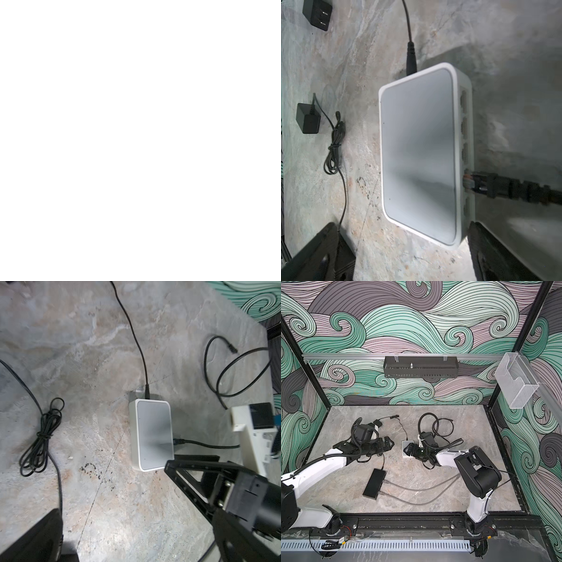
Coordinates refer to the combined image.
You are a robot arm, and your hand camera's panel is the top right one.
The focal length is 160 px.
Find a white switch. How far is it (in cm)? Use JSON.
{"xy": [419, 152], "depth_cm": 10.4}
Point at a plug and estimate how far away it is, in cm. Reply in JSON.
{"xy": [479, 184], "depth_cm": 8.7}
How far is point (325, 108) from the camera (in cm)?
26.9
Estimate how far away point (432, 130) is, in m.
0.097
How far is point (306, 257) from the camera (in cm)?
6.9
